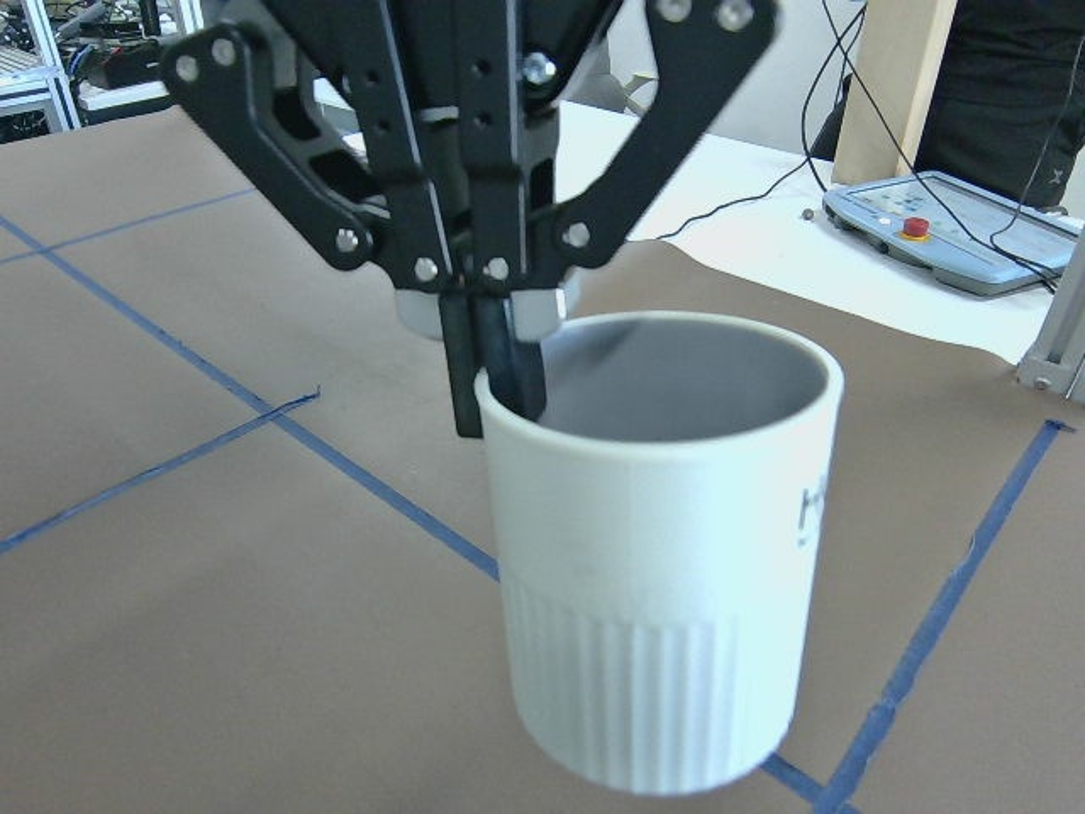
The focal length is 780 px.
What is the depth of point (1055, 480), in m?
0.48
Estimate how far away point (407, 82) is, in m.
0.18
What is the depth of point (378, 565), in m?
0.42
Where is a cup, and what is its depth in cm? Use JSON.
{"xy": [656, 499], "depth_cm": 15.0}
